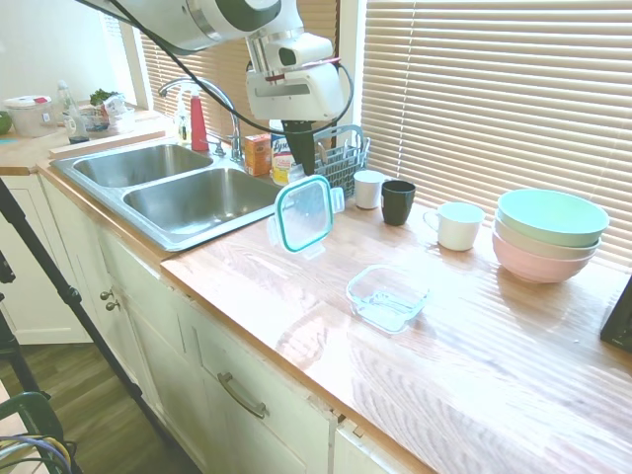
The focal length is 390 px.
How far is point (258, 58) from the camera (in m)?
0.559
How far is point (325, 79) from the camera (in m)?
0.533
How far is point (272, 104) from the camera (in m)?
0.630
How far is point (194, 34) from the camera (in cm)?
49.3
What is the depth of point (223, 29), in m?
0.471
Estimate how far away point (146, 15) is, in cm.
48.6
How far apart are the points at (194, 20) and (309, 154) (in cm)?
25.8
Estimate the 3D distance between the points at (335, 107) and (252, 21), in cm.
15.3
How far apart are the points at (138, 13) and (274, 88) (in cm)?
20.7
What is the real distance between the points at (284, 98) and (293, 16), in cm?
11.2
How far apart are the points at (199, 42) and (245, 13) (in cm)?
8.8
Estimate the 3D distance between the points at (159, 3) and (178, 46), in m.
0.055
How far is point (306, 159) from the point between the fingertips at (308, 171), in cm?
3.0
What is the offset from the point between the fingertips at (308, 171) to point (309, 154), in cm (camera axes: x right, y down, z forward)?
0.2, -2.4, -2.5
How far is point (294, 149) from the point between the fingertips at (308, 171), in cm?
4.5
